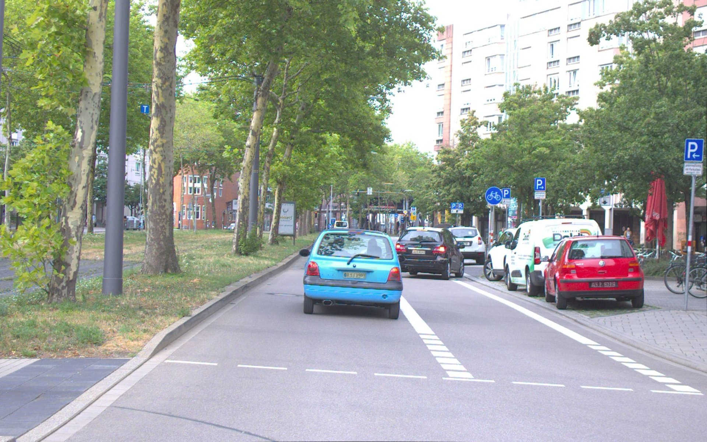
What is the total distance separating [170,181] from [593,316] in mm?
8553

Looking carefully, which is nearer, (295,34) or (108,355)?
(108,355)

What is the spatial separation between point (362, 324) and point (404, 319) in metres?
0.77

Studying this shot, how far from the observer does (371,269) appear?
63.5 ft

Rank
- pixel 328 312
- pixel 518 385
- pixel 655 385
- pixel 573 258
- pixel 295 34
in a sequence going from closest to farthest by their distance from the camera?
pixel 518 385 → pixel 655 385 → pixel 328 312 → pixel 573 258 → pixel 295 34

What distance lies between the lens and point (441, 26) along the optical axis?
4530 cm

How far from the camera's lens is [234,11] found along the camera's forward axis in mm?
40568

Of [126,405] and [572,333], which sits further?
[572,333]

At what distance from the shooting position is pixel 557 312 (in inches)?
968

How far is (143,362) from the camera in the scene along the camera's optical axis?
12.9 metres

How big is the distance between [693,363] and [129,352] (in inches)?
286

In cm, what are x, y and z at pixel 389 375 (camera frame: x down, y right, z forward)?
(165, 40, 1322)

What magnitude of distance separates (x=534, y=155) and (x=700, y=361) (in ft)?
128

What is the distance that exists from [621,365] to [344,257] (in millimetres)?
6113

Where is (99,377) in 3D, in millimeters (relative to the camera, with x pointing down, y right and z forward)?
(1466, -2301, 11541)

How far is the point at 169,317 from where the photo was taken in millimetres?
16728

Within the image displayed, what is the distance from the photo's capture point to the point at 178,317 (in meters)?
16.7

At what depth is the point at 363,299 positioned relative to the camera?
19.3 metres

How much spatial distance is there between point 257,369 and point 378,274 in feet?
21.7

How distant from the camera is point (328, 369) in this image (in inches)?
524

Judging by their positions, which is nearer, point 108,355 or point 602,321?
point 108,355

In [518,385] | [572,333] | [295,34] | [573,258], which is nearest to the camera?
[518,385]

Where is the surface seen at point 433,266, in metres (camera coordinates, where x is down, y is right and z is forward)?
(1.51, 2.50, 38.49)
